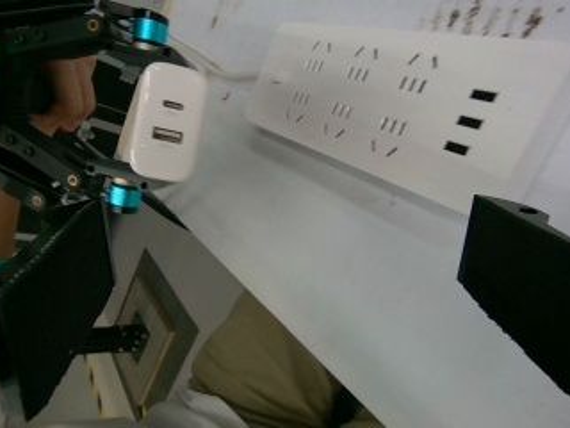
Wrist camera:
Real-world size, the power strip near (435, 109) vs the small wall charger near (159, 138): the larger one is the power strip.
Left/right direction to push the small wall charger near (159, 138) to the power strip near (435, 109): right.
